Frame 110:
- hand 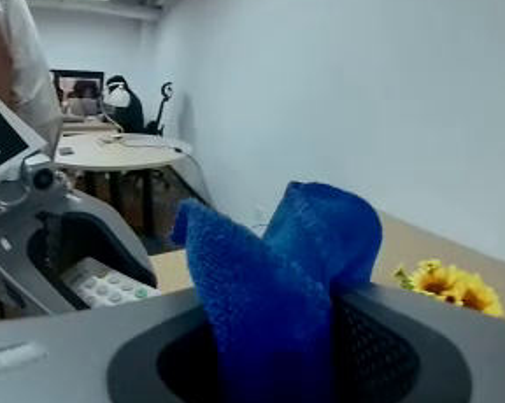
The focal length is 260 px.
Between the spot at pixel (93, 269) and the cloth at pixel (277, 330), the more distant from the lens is the spot at pixel (93, 269).
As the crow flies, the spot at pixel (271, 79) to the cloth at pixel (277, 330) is 148cm.
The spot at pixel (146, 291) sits 20cm from the camera.
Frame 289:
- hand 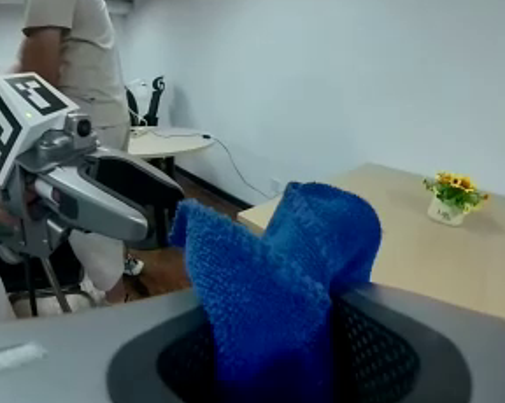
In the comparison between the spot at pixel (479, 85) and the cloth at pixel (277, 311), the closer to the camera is the cloth at pixel (277, 311).
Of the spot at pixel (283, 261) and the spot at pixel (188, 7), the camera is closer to the spot at pixel (283, 261).
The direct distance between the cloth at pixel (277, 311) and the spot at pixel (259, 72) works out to 198cm.
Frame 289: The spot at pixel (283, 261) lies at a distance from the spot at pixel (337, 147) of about 151cm.
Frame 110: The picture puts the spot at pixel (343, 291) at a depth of 9cm.
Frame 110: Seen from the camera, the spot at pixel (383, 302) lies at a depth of 8cm.
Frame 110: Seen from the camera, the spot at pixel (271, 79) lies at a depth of 137cm.
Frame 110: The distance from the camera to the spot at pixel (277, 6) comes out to 120cm.
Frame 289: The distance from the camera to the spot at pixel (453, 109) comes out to 92cm.
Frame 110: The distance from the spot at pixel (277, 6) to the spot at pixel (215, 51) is 89cm.
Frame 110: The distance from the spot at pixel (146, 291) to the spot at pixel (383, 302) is 17cm.
